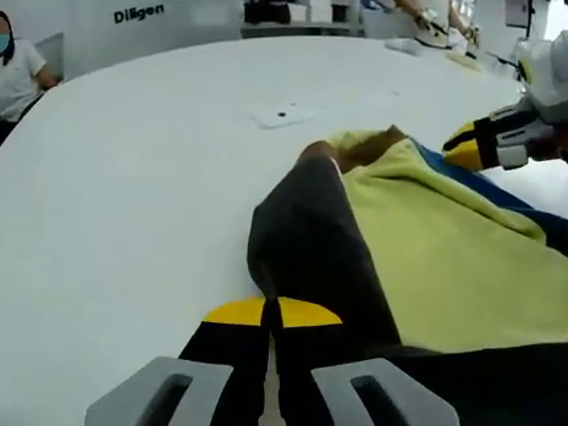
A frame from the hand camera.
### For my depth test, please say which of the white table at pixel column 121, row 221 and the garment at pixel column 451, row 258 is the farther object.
The white table.

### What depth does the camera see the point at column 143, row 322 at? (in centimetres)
11.9 centimetres.

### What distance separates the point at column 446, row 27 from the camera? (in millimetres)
976 millimetres.

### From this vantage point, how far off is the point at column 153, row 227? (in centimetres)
16.5 centimetres.

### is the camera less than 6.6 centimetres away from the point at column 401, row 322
No.

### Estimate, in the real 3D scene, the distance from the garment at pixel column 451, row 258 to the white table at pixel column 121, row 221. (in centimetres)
23.2 centimetres.

